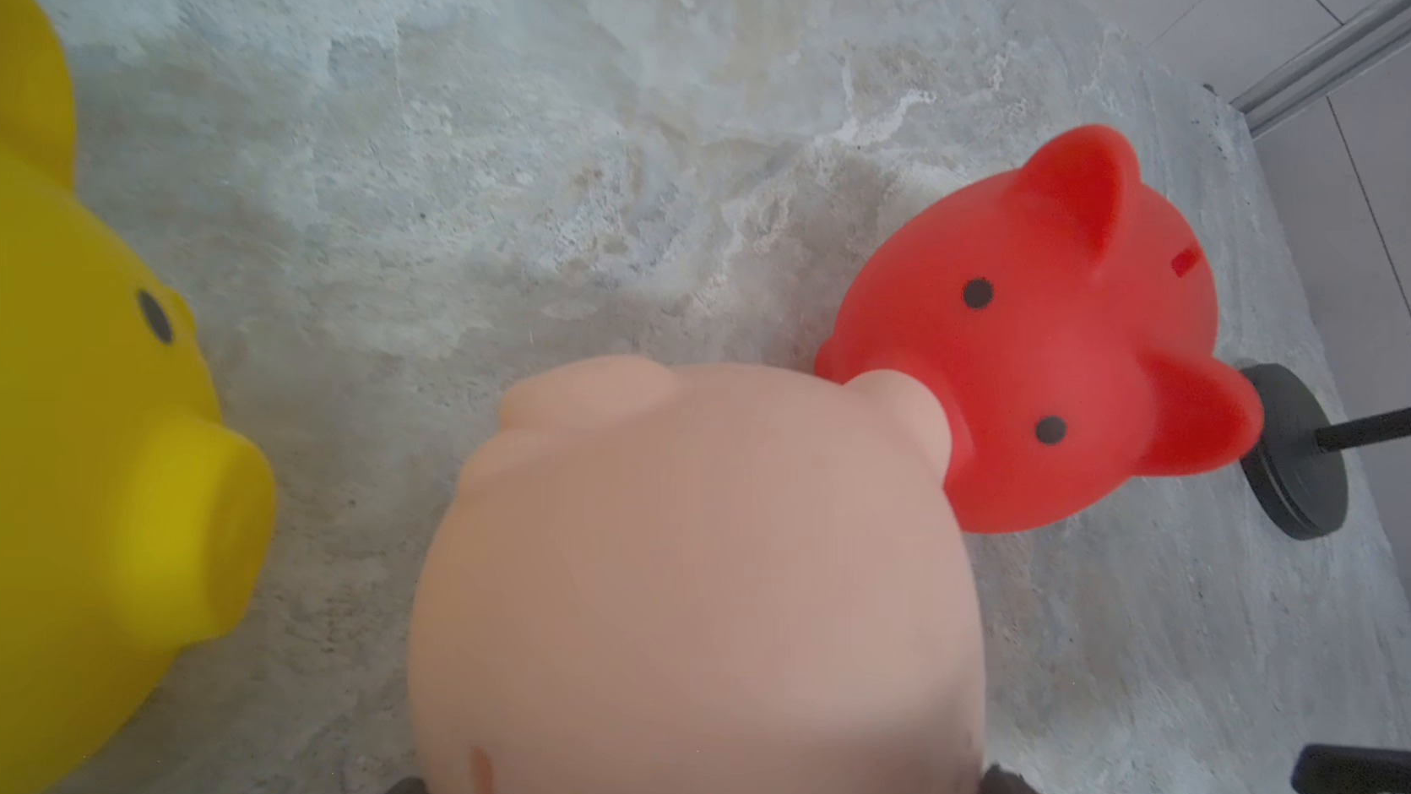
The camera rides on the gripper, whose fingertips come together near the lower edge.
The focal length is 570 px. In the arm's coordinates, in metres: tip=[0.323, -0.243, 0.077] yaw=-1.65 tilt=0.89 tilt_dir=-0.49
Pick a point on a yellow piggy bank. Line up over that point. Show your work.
Yellow piggy bank: at (97, 503)
Spot straight below the gripper: (605, 749)
Error right in the picture ≈ -0.084 m
Error up in the picture ≈ 0.036 m
Picture right, in the arm's axes = (cos(yaw), sin(yaw)) = (cos(-1.65), sin(-1.65)) = (-0.079, -0.997)
Picture up, in the arm's axes = (-sin(yaw), cos(yaw)) = (0.997, -0.079)
Move = error right × picture right + error up × picture up = -0.084 × (-0.079, -0.997) + 0.036 × (0.997, -0.079) = (0.043, 0.081) m
Goal = tip + move = (0.323, -0.243) + (0.043, 0.081) = (0.366, -0.162) m
Distance to move = √(0.043² + 0.081²) = 0.092 m
Lined up before the move (within 0.02 m)? 0.092 ≥ 0.02, so no
